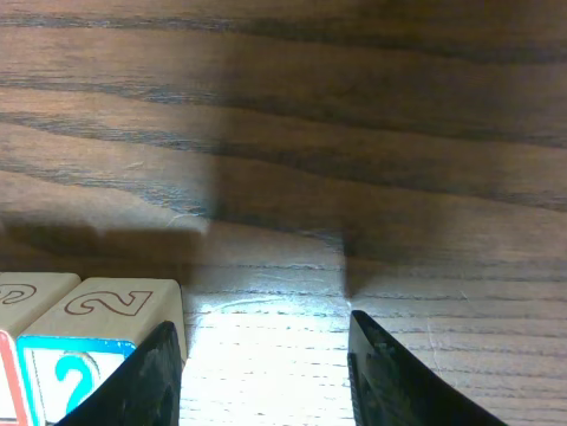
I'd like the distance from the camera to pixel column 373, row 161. The depth at pixel column 373, row 161 is 9.8 cm.
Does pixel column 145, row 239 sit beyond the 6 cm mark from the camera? yes
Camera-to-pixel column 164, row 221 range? The camera is separated from pixel column 164, row 221 by 10.4 cm.
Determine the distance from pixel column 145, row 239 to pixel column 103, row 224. The direct distance between pixel column 145, row 239 and pixel column 103, row 224 works out to 1.3 cm.
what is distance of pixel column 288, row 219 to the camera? From the lens, pixel column 288, row 219 is about 10.3 cm away.
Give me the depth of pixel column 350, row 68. Looking through the camera, pixel column 350, row 68 is about 9.3 cm away.
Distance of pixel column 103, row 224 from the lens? From the viewpoint of this photo, pixel column 103, row 224 is 10.5 cm away.
